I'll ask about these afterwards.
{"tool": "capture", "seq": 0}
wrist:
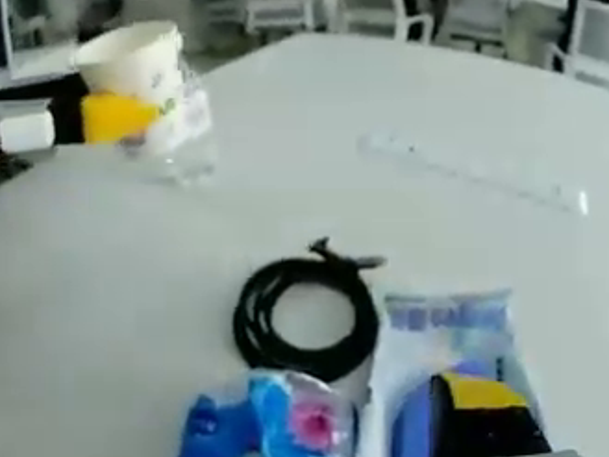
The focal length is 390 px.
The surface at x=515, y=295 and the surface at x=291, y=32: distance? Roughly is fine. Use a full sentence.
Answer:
Taking depth into account, the surface at x=515, y=295 and the surface at x=291, y=32 are 283 cm apart.
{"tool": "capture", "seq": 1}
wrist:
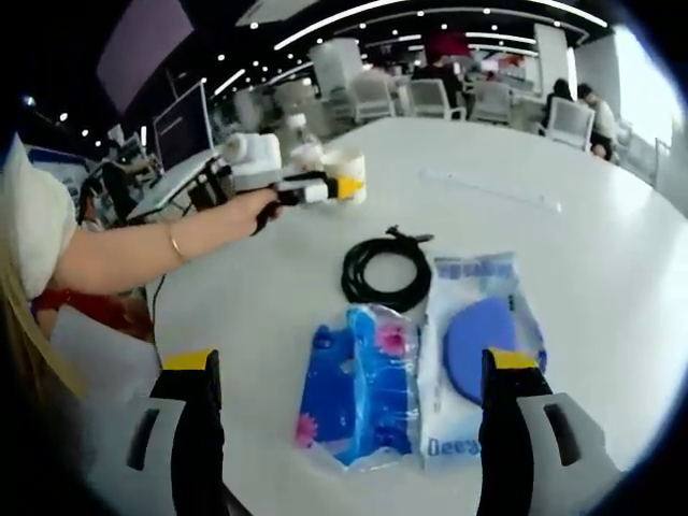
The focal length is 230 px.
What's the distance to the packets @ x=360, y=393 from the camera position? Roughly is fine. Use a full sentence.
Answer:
From the viewpoint of this photo, the packets @ x=360, y=393 are 14 cm away.
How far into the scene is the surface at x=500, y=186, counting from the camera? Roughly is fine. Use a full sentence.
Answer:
From the viewpoint of this photo, the surface at x=500, y=186 is 35 cm away.
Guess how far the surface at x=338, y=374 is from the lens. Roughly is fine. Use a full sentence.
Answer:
The distance between the camera and the surface at x=338, y=374 comes out to 17 cm.
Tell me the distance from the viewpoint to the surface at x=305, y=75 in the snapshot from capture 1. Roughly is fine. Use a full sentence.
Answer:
From the lens, the surface at x=305, y=75 in the snapshot from capture 1 is about 414 cm away.
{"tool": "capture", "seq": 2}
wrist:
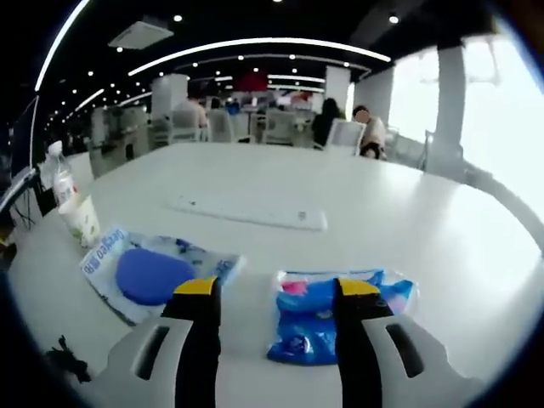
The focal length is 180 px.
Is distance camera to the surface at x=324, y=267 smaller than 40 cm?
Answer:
Yes
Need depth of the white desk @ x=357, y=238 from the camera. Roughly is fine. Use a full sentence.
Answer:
The distance between the lens and the white desk @ x=357, y=238 is 25 cm.
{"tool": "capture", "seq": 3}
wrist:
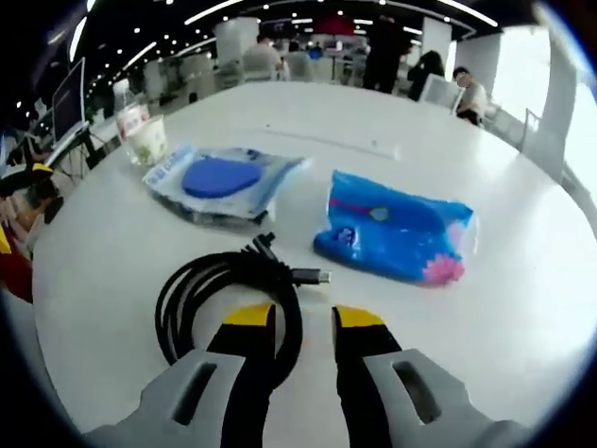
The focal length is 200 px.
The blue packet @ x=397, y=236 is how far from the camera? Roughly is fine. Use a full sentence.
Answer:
The blue packet @ x=397, y=236 sits 14 cm from the camera.
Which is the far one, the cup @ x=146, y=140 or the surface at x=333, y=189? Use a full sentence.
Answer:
Looking at the cup @ x=146, y=140 and the surface at x=333, y=189, the one further back is the cup @ x=146, y=140.
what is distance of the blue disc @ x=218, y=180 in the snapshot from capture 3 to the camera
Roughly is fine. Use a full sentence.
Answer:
The z-distance from the camera to the blue disc @ x=218, y=180 in the snapshot from capture 3 is 21 cm.
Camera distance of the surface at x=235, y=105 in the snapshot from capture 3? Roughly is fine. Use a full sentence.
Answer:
From the lens, the surface at x=235, y=105 in the snapshot from capture 3 is about 50 cm away.
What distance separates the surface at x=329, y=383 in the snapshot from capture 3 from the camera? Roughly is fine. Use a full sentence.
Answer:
The camera sees the surface at x=329, y=383 in the snapshot from capture 3 at a depth of 9 cm.
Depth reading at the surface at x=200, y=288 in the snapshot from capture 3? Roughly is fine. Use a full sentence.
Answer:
The photo places the surface at x=200, y=288 in the snapshot from capture 3 at a depth of 14 cm.
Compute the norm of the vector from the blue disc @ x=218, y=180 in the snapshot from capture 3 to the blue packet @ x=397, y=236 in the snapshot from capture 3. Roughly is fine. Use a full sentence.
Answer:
distance from the blue disc @ x=218, y=180 in the snapshot from capture 3 to the blue packet @ x=397, y=236 in the snapshot from capture 3 is roughly 19 cm
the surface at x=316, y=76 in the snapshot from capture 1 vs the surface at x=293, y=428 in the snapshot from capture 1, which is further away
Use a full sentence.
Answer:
Looking at the surface at x=316, y=76 in the snapshot from capture 1 and the surface at x=293, y=428 in the snapshot from capture 1, the one further back is the surface at x=316, y=76 in the snapshot from capture 1.
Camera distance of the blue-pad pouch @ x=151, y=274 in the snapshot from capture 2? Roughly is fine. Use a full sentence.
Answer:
From the lens, the blue-pad pouch @ x=151, y=274 in the snapshot from capture 2 is about 15 cm away.
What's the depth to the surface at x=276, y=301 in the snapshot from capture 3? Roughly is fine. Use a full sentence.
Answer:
The z-distance from the camera to the surface at x=276, y=301 in the snapshot from capture 3 is 13 cm.
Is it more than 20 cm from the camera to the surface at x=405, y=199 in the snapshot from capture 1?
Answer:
Yes
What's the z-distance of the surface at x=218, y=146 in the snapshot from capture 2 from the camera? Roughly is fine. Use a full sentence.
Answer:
The camera is separated from the surface at x=218, y=146 in the snapshot from capture 2 by 77 cm.
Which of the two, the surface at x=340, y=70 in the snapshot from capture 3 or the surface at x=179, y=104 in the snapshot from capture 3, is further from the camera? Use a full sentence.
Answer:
Of the surface at x=340, y=70 in the snapshot from capture 3 and the surface at x=179, y=104 in the snapshot from capture 3, the more remote from the camera is the surface at x=179, y=104 in the snapshot from capture 3.
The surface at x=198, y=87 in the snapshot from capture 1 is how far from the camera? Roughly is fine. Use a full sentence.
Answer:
The depth of the surface at x=198, y=87 in the snapshot from capture 1 is 41 cm.
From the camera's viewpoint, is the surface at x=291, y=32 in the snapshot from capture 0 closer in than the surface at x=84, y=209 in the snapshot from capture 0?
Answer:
No
